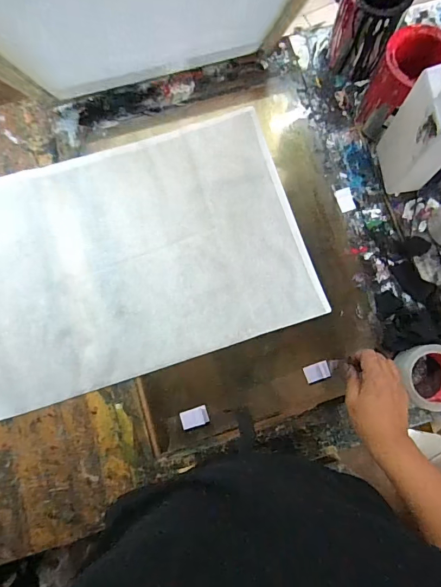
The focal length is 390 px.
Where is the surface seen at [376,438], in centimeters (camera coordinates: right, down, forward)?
(20.0, 18.6, 49.3)

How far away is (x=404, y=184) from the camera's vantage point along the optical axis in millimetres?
632

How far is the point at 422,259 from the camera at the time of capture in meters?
0.655

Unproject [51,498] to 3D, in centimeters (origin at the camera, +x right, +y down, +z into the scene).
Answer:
(-26.1, 31.8, 62.2)

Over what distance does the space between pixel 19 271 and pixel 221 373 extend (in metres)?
0.389

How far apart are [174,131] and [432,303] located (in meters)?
0.551

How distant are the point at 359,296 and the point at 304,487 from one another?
319mm

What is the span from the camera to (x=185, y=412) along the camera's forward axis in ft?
2.088

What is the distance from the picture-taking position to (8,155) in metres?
0.741

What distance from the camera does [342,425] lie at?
627mm

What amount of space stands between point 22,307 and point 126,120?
0.383m

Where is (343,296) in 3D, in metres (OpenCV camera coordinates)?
(0.212, 0.006, 0.668)

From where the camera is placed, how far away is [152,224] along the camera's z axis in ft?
2.327

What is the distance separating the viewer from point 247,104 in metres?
0.743

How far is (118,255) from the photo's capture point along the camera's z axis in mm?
695

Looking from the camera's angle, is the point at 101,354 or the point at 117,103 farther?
the point at 117,103

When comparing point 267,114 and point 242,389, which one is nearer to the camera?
point 242,389

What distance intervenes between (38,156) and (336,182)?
1.784ft

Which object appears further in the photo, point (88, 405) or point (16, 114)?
point (16, 114)

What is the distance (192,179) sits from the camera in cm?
72.6

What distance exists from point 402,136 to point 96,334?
581 millimetres
